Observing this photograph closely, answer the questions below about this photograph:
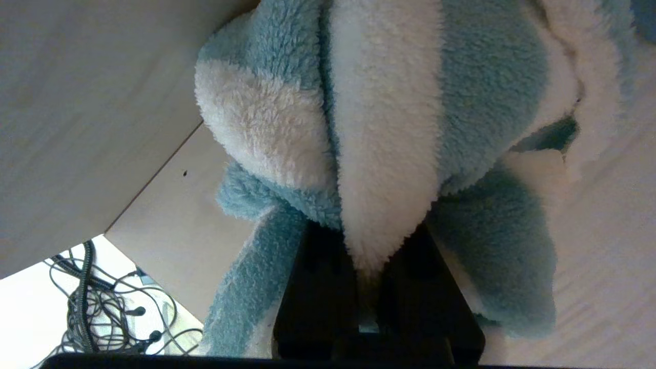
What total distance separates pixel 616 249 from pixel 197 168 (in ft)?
0.93

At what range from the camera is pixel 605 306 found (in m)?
0.23

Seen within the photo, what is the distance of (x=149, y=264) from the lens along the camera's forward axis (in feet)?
0.72

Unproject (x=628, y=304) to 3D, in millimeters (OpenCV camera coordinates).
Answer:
(208, 80, 230)

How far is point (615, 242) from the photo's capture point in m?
0.22

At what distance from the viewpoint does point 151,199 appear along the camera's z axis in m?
0.21

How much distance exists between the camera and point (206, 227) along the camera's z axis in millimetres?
217

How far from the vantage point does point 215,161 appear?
0.21 meters

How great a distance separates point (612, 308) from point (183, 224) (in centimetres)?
29.9

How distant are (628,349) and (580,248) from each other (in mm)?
88

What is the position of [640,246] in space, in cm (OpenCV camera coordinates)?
(21.0, 3.9, 22.2)

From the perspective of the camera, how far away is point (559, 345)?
23.5 cm

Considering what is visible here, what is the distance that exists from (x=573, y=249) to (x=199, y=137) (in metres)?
0.26

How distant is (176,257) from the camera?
0.22m

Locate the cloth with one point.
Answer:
(389,128)
